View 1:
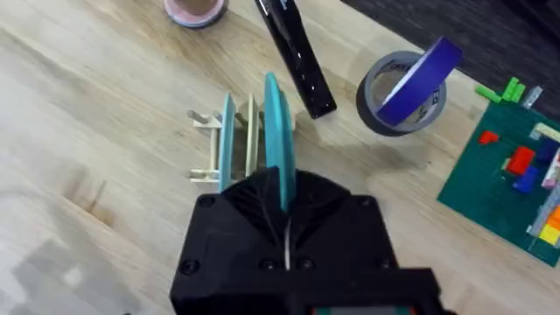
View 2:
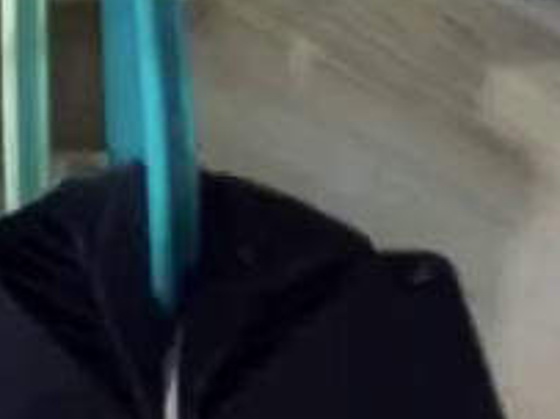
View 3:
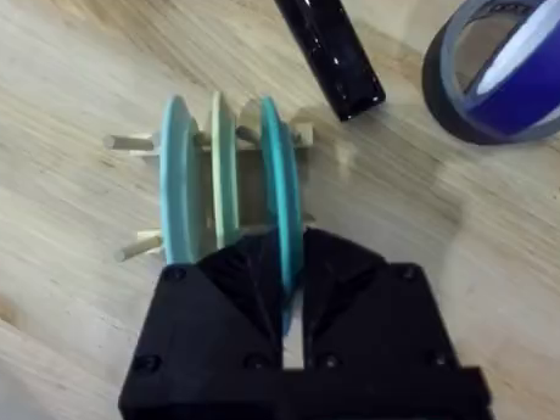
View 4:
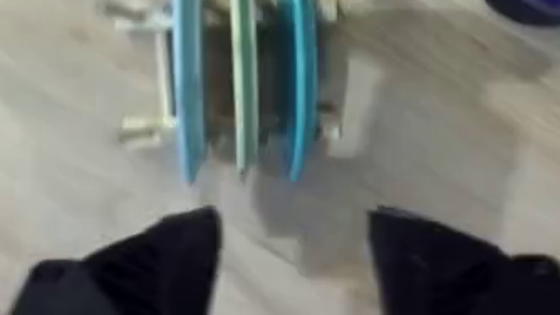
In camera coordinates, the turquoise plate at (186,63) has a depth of 25.1 cm.
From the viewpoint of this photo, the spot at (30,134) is 38.1 cm away.
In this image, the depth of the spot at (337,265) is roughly 37.6 cm.
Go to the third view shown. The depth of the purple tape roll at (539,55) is 18.4 cm.
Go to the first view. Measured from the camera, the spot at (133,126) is 41.4 cm away.
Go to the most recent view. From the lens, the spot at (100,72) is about 37.4 cm away.
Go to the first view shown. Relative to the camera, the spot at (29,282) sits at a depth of 40.1 cm.
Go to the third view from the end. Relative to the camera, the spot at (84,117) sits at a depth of 32.2 cm.
